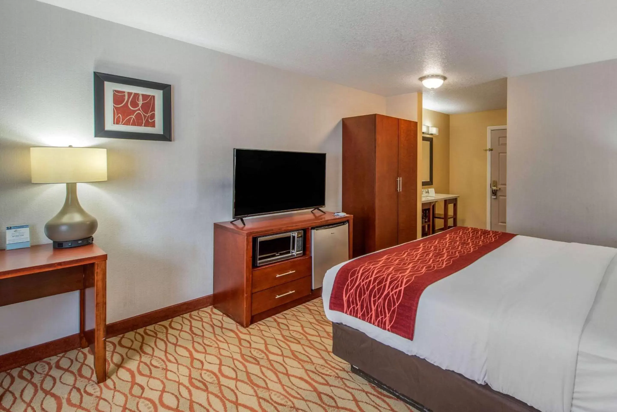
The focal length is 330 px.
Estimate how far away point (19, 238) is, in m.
2.182
